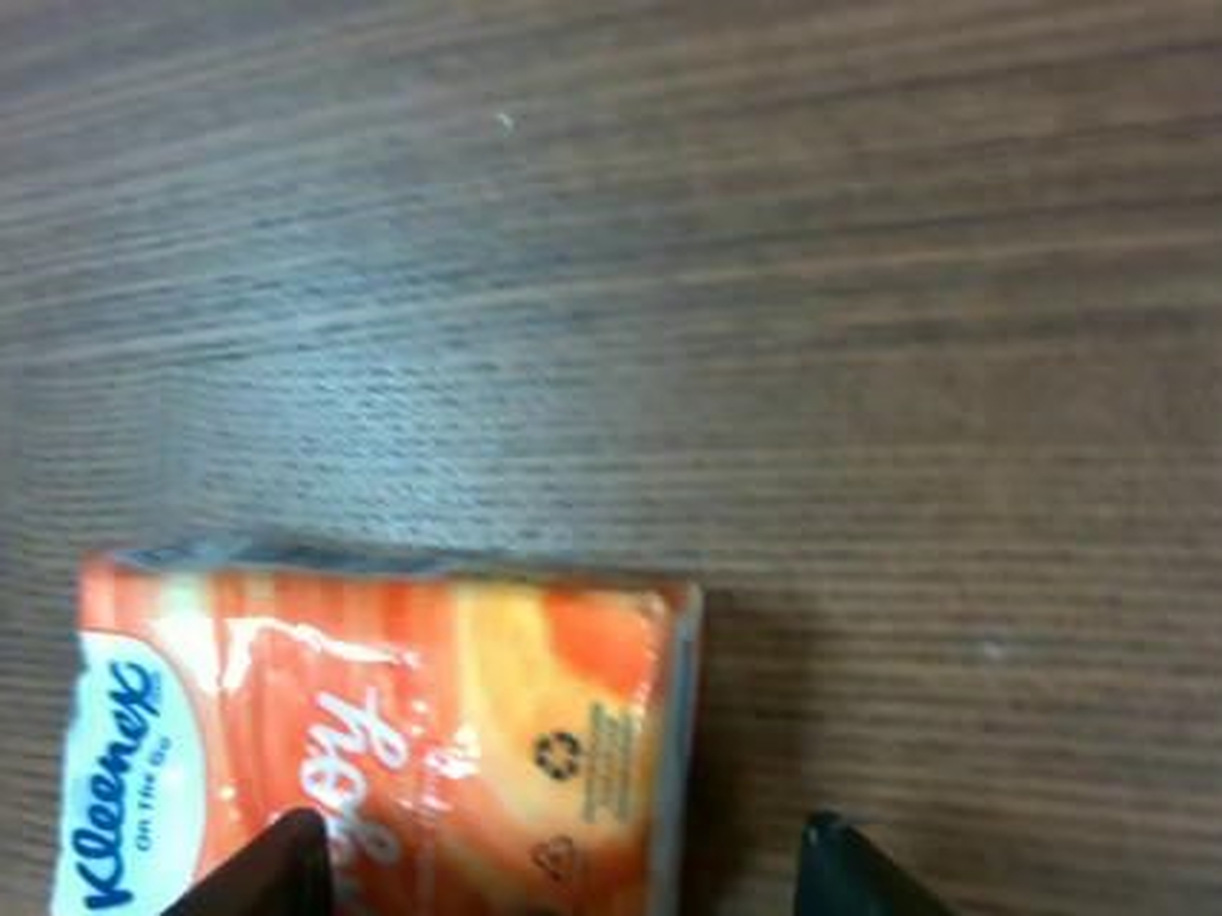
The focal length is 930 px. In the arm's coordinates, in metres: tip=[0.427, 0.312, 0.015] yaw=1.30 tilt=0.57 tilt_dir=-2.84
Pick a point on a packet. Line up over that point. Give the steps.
Packet: at (436, 697)
Where the gripper would land: (561, 854)
Error right in the picture ≈ -0.011 m
Error up in the picture ≈ 0.017 m
Picture right, in the arm's axes = (cos(yaw), sin(yaw)) = (cos(1.30), sin(1.30)) = (0.267, 0.964)
Picture up, in the arm's axes = (-sin(yaw), cos(yaw)) = (-0.964, 0.267)
Move = error right × picture right + error up × picture up = -0.011 × (0.267, 0.964) + 0.017 × (-0.964, 0.267) = (-0.019, -0.006) m
Goal = tip + move = (0.427, 0.312) + (-0.019, -0.006) = (0.408, 0.306) m
Length of the move = √((-0.019)² + (-0.006)²) = 0.01992 m
Lined up already (within 0.02 m)? 0.01992 < 0.02, so yes
